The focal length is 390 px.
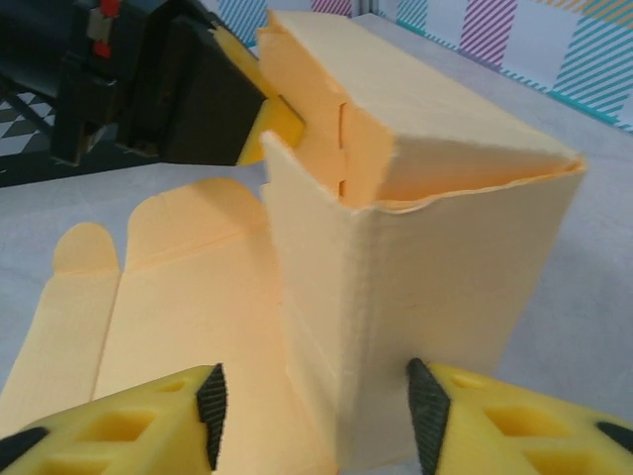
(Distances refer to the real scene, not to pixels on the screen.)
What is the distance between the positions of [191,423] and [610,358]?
0.283 metres

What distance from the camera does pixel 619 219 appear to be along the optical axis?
0.327 metres

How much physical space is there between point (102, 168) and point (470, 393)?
48.2 centimetres

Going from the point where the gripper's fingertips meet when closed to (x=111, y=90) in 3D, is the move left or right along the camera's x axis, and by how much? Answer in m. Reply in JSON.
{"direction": "left", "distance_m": 0.073}

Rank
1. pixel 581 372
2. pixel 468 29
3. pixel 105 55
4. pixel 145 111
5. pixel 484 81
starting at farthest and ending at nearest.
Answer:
pixel 468 29 → pixel 484 81 → pixel 581 372 → pixel 145 111 → pixel 105 55

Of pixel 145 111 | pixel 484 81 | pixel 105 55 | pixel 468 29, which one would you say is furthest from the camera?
pixel 468 29

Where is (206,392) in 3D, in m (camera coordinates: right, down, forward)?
(-0.022, 0.032, 0.080)

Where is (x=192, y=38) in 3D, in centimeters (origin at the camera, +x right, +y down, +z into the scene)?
(-4.8, -8.1, 15.5)

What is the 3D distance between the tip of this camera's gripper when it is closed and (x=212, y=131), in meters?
0.126

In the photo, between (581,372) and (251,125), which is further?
(581,372)

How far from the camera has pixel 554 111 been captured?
1.457ft

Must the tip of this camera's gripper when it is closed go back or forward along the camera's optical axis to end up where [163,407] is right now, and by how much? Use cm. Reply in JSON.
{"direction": "back", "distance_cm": 2.3}

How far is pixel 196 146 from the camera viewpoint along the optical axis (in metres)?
0.178

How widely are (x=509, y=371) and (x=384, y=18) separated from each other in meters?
0.704

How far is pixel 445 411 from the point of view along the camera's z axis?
7.0 centimetres

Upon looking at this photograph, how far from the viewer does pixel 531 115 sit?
0.443 meters

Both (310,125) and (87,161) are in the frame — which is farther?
(87,161)

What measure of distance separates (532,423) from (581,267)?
286 millimetres

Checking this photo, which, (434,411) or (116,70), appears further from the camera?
(116,70)

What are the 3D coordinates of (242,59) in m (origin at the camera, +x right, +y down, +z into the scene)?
(-0.031, -0.081, 0.176)

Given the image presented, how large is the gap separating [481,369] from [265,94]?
13.8cm

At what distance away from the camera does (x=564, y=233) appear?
0.323 metres

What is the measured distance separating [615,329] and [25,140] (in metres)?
0.597

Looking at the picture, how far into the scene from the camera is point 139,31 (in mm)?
130

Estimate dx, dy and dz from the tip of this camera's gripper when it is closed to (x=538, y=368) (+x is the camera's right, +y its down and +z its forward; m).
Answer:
(0.145, 0.049, 0.157)

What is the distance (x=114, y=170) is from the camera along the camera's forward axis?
455 mm

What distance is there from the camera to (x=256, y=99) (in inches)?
6.68
